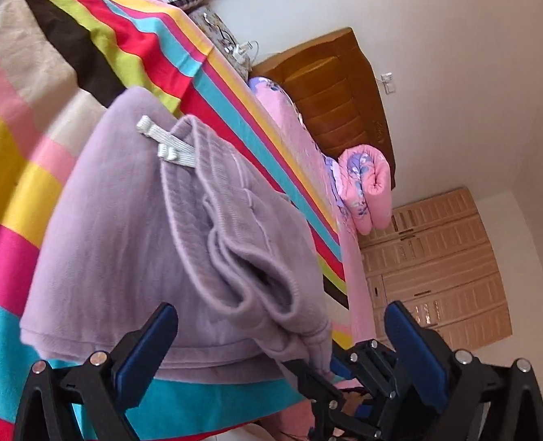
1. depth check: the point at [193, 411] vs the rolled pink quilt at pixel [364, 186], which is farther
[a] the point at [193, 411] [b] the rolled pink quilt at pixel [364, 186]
b
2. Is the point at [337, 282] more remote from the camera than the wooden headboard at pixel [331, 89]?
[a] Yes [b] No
b
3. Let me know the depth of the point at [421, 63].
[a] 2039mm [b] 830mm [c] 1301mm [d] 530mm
c
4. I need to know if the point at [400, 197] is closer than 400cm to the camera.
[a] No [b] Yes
b
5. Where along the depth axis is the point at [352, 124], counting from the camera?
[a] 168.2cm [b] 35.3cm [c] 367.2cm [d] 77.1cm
a
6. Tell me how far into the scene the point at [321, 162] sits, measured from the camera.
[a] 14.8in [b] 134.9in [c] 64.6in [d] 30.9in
c
